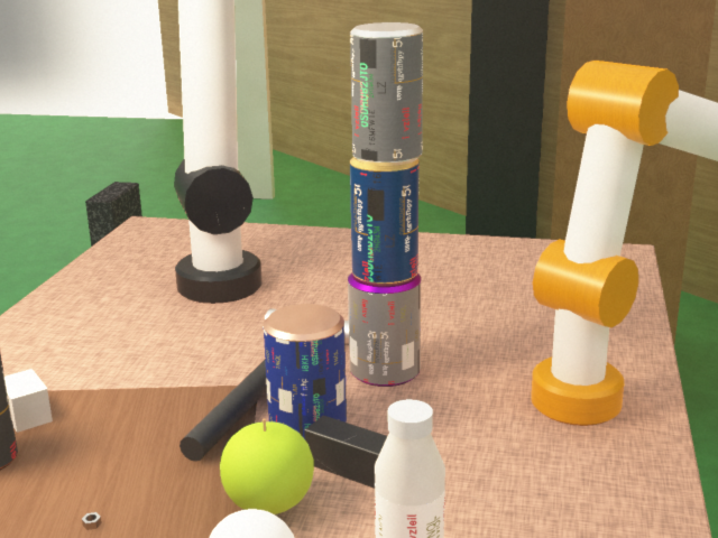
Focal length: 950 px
Behind pixel 9,380, at a greater camera distance, sits pixel 668,250, by 1186 mm.
Behind pixel 607,372, at a greater camera distance, sits pixel 219,146, by 199 mm.
Behind the can at pixel 305,365, at a greater camera distance, sits pixel 276,232, by 564 mm.
